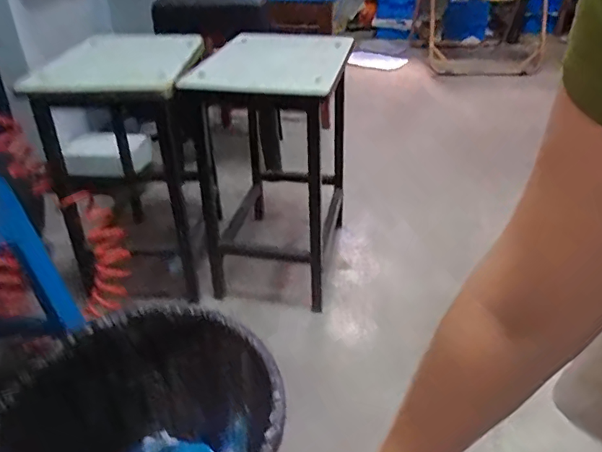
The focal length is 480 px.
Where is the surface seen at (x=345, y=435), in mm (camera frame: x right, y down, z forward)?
(79, 374, 865)

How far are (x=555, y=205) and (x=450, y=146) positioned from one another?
1850 millimetres

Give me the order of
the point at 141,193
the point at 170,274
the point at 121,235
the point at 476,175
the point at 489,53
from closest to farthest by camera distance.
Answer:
the point at 121,235 → the point at 170,274 → the point at 141,193 → the point at 476,175 → the point at 489,53

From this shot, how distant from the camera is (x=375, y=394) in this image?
906 mm

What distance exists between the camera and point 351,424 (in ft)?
2.871

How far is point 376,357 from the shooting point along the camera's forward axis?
93.0cm

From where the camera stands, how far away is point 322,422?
2.833 feet

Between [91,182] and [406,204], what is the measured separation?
119.7cm

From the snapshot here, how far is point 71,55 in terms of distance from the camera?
0.852 m

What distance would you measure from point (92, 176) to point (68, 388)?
72.6 centimetres

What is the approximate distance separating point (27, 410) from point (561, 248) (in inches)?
22.73

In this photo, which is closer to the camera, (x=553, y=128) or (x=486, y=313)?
(x=553, y=128)

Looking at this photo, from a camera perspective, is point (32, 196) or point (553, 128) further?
point (32, 196)

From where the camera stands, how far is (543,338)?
292 millimetres

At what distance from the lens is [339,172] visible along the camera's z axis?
1.101 metres

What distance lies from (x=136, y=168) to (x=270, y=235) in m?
0.383

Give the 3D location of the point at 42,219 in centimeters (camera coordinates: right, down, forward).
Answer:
(-51.8, -1.4, 97.0)

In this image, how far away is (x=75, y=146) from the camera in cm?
125.4

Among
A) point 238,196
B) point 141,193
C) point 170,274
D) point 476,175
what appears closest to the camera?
point 170,274

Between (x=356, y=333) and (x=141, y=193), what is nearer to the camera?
(x=356, y=333)

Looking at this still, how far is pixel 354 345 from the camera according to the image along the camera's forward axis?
92.4cm

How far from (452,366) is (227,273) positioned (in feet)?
2.305

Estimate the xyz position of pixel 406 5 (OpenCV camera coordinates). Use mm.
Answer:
(570, -1189, 2611)
